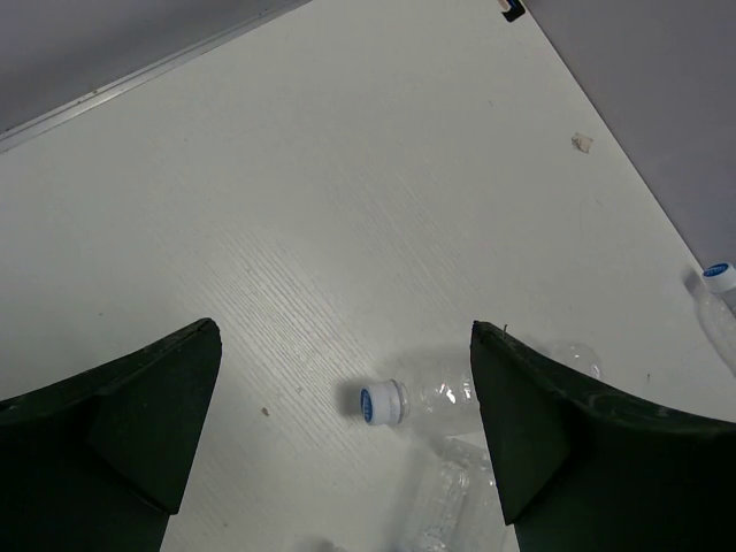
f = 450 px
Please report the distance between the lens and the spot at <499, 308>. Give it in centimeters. 42.4 centimeters
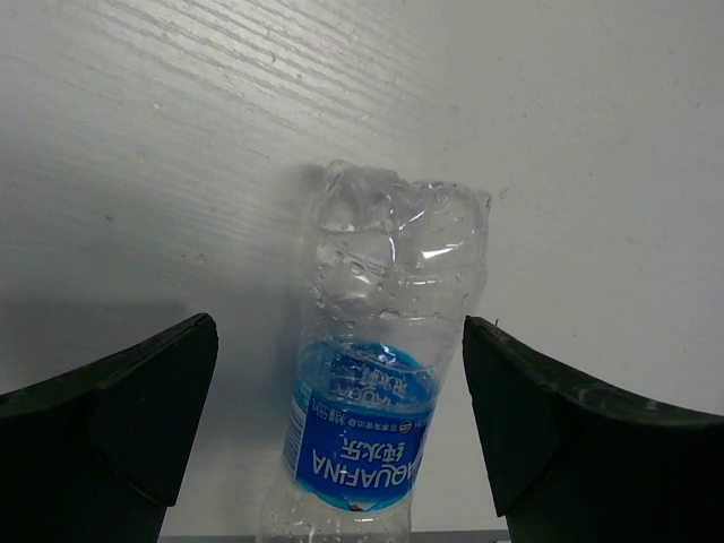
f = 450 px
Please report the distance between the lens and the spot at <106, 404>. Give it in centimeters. 8.5 centimeters
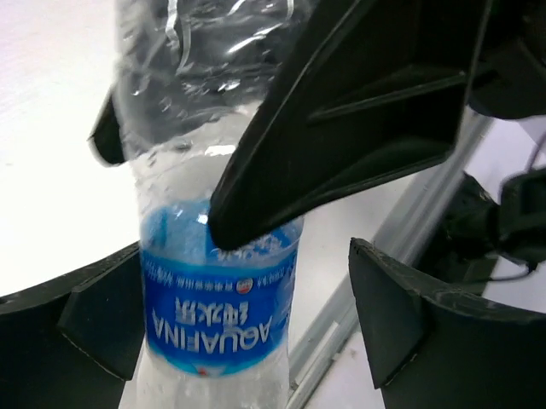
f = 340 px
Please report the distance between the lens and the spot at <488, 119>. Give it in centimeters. 54.5 centimeters
